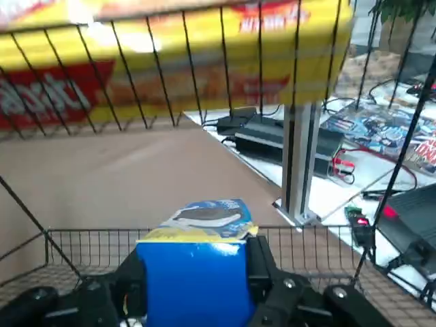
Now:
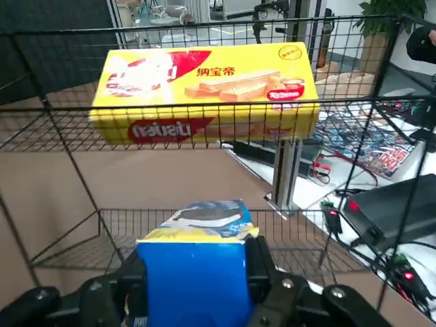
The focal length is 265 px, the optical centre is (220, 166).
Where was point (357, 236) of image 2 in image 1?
[397, 254]
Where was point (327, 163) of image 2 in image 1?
[350, 158]
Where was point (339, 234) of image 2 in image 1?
[373, 251]
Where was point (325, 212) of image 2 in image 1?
[351, 221]
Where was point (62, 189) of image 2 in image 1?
[39, 200]
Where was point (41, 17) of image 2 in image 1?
hidden
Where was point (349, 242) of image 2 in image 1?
[387, 262]
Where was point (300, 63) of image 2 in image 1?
out of view
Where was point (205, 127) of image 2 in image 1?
[108, 84]
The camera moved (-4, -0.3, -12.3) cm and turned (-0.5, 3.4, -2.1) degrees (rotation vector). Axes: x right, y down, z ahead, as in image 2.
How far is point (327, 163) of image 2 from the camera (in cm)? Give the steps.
Match in image 1: (350, 158)
Lens distortion: small
Without the rotation = (350, 158) rotated by (0.5, -3.4, 2.1) degrees = (331, 160)
Parallax in x = 331 − 327 = 4 px, too small to triangulate
Depth by eye ≈ 77.6 cm
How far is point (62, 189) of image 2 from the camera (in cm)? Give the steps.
Match in image 1: (39, 200)
Lens distortion: small
Without the rotation = (39, 200) rotated by (0.5, -3.4, 2.1) degrees = (14, 192)
Parallax in x = 14 − 62 = -48 px
Pixels from centre = 14 − 220 = -206 px
Depth = (focal length × move right − pixels from centre × move ahead) ÷ parallax = (265 × (-4) − (-206) × (-12.3)) ÷ (-48) = (-1060 − 2533.8) ÷ (-48) = -3593.8 ÷ (-48) = 74.9 cm
